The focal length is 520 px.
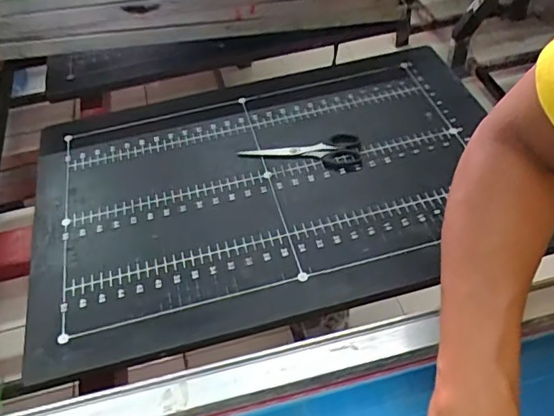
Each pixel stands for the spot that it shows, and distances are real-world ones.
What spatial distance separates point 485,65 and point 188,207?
1.93m

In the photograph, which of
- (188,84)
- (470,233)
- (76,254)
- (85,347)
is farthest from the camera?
(188,84)

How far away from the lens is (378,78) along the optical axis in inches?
30.44

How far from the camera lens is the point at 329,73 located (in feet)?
2.60

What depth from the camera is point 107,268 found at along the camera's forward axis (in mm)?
581

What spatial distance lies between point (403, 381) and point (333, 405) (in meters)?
0.07

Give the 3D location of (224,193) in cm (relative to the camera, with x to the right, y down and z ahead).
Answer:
(-6.4, -1.7, 64.6)

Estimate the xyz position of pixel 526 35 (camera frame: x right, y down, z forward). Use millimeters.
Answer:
(1210, -837, 2538)

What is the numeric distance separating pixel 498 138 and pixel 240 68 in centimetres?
56.3

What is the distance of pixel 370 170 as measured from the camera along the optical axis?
0.65m

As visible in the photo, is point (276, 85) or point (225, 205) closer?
point (225, 205)

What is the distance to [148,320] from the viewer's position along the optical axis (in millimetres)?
536

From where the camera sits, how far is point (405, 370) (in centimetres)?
47.0

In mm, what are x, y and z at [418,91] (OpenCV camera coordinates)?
(203, -168, 750)

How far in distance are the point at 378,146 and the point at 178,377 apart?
0.38m

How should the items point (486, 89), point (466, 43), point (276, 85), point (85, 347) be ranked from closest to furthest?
point (85, 347) < point (276, 85) < point (466, 43) < point (486, 89)

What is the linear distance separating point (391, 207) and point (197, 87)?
452 mm

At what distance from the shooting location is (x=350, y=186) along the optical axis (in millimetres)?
636

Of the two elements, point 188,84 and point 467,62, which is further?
point 467,62

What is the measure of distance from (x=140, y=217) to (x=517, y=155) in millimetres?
424

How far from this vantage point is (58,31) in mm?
774

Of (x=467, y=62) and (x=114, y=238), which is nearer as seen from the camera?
(x=114, y=238)

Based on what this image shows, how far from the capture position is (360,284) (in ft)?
1.78
